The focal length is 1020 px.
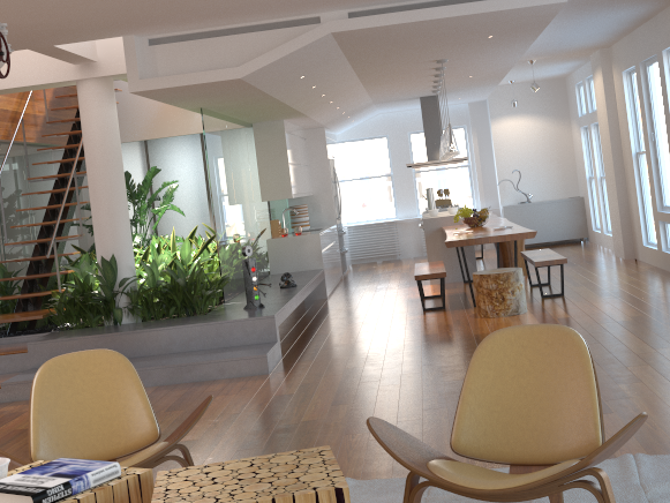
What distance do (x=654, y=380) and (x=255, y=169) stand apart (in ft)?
24.1

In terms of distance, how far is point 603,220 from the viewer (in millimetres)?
15043

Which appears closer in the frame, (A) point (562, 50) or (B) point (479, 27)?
(B) point (479, 27)

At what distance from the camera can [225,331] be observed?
846 centimetres

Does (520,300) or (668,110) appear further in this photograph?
(668,110)

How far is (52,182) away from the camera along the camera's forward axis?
40.8 feet

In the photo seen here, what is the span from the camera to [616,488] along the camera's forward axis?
164 inches

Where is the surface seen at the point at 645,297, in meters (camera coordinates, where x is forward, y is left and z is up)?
(9.50, -2.87, -0.42)

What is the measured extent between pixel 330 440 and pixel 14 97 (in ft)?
23.5

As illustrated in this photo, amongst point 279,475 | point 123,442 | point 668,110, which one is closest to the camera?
point 279,475

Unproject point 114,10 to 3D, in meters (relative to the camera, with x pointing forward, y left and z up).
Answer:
(6.82, 1.49, 1.62)

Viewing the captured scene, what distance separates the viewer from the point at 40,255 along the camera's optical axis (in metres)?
10.4

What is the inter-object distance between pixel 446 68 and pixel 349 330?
11.2 feet

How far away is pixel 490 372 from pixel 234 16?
14.8 feet

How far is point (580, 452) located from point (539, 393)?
28cm

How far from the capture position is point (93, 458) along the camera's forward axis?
14.8 ft

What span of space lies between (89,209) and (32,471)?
9390 mm

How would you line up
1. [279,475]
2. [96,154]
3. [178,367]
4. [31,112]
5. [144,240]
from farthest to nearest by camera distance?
[144,240] > [31,112] > [96,154] > [178,367] > [279,475]

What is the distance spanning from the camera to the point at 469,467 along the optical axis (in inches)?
138

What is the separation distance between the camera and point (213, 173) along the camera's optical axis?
10010mm

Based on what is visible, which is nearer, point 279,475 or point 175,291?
point 279,475

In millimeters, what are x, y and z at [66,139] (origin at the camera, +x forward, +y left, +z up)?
(12748, 3359, 1407)

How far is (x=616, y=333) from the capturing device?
7.74m
